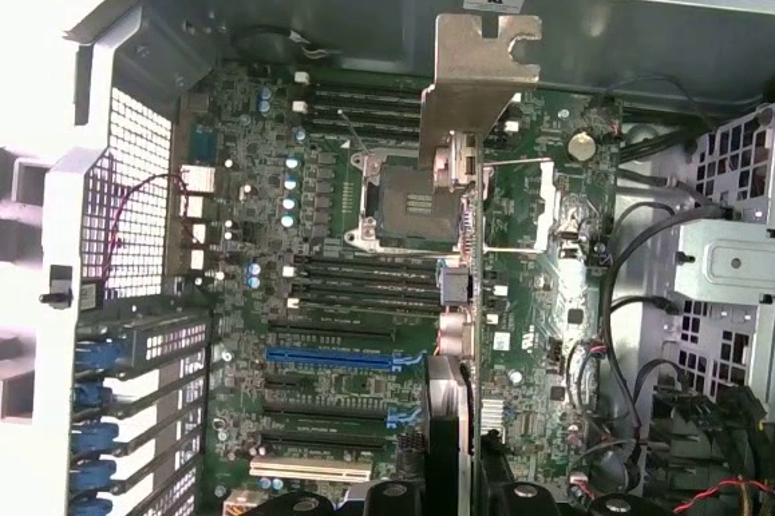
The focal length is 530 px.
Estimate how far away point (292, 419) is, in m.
0.384
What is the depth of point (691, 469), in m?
0.322
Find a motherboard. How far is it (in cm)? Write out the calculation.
Pixel: (335, 276)
Edges: (209, 290), (605, 266)
Apparent size = sqrt((605 - 209)**2 + (290 - 266)**2) = 397 px
Physical size ~ 28.8 cm
Depth = focal length * physical size / apparent size = 530 * 28.8 / 397 = 38.4 cm
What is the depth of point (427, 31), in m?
0.304
